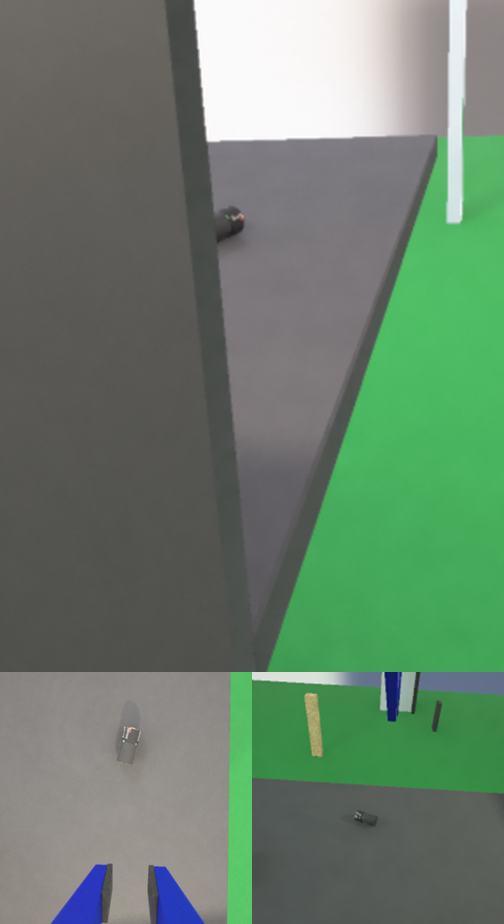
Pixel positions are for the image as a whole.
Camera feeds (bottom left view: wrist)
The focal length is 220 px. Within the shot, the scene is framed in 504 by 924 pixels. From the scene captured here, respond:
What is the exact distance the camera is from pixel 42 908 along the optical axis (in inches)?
16.75

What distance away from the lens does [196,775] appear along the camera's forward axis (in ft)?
1.157

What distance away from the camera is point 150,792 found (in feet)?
1.179

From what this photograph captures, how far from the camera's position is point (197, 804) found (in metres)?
0.368

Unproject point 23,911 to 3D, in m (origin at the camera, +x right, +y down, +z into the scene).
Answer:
(-0.201, 0.223, 0.427)

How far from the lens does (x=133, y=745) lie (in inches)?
12.30

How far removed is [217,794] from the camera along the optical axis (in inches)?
14.28

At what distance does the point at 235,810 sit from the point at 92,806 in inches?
41.45

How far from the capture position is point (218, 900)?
16.89 inches

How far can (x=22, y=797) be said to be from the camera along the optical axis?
357mm

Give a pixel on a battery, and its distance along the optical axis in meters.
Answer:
[128,745], 0.311 meters

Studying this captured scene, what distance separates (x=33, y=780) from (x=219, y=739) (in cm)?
30.1

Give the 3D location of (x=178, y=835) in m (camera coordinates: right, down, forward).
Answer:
(0.093, 0.067, 0.385)

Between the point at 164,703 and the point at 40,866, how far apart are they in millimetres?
349

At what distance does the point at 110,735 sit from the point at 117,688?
2.59 inches
